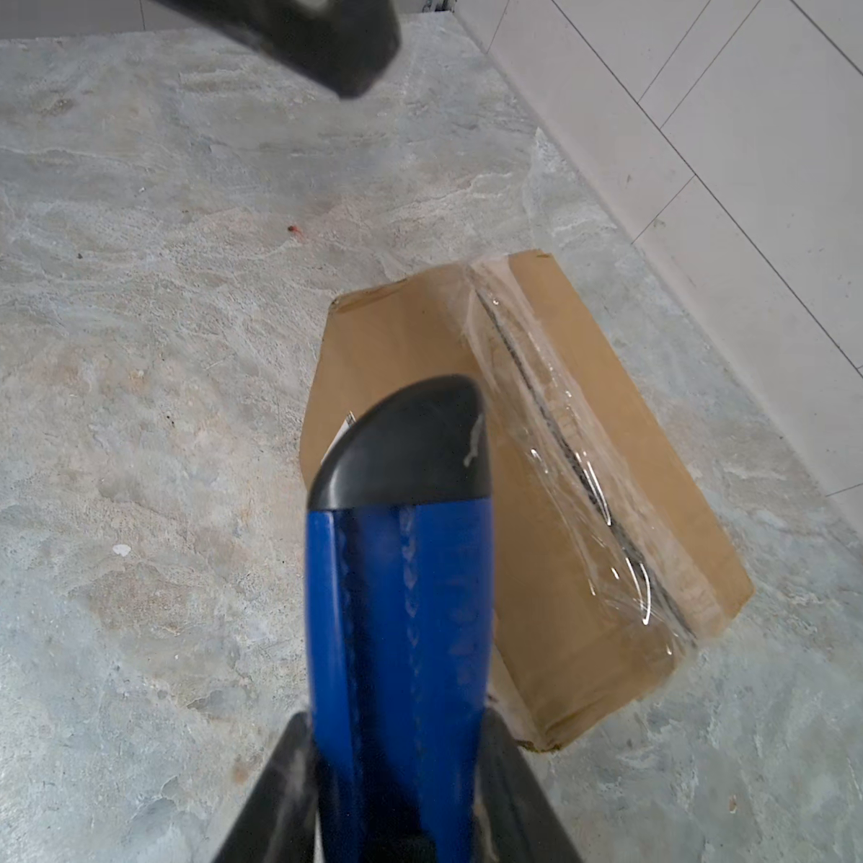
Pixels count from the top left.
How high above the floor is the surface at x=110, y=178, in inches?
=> 0.0 inches.
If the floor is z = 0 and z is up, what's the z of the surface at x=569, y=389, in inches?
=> 6.5 inches.
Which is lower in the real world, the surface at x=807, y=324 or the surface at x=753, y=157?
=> The surface at x=807, y=324.
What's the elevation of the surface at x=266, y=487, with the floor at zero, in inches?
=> 0.0 inches.
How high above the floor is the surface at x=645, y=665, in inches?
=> 6.6 inches.
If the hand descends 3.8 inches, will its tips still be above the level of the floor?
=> Yes.
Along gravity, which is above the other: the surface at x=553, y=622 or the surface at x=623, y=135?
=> The surface at x=553, y=622.
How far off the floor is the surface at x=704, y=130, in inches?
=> 3.9 inches.
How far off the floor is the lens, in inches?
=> 12.6 inches.
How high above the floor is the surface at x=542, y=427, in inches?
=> 6.5 inches.
